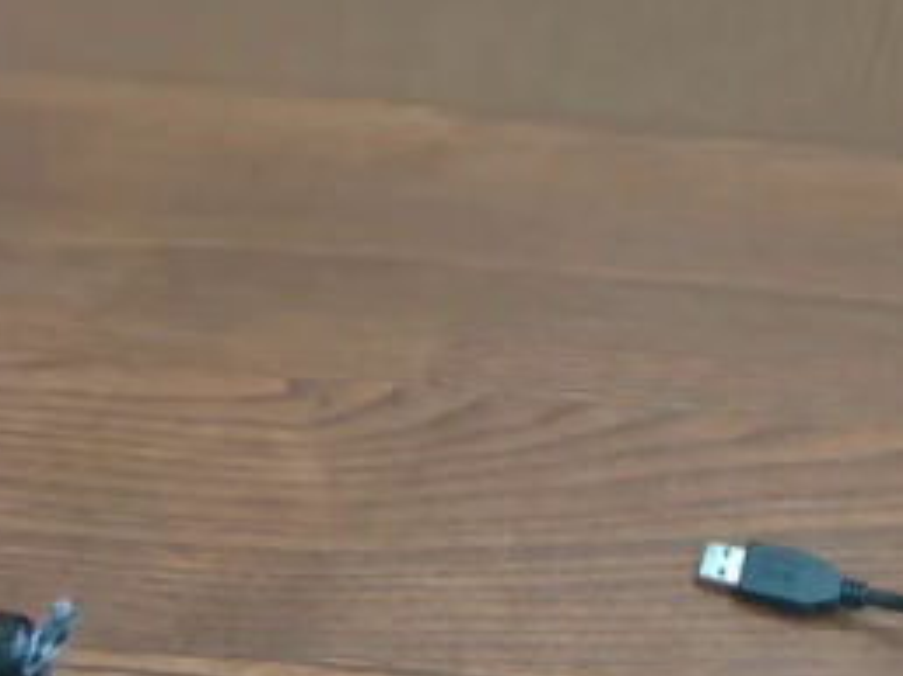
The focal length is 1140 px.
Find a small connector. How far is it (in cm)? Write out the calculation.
Location: (782, 579)
Edges: (703, 552), (859, 604)
Size in pixels = sqrt((859 - 703)^2 + (604 - 552)^2) = 164 px
True size: about 4.7 cm
Depth = focal length * true size / size in pixels = 1140 * 4.7 / 164 = 32.7 cm
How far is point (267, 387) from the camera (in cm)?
39.4
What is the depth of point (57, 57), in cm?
60.1
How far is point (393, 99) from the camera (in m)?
0.61
